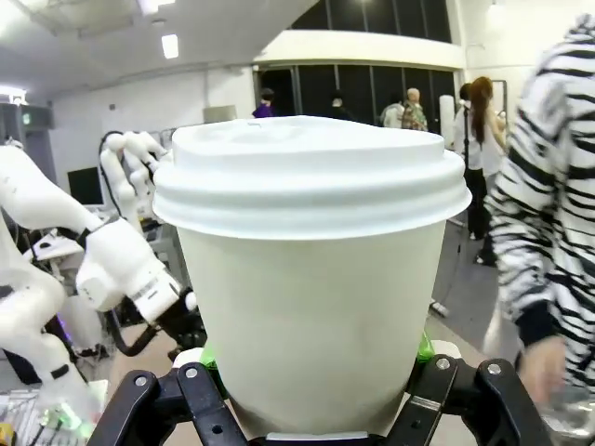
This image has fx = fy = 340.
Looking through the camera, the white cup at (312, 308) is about 0.07 m away.
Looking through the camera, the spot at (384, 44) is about 6.06 m away.
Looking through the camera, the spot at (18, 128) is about 3.96 m away.
